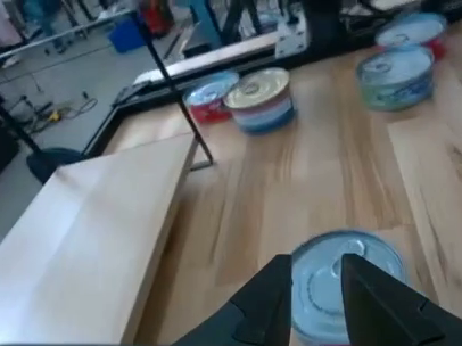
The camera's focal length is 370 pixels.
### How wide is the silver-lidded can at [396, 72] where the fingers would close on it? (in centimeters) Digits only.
7.6

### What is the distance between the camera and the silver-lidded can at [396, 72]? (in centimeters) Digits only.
40.0

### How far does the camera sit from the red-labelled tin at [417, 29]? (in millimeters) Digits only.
460

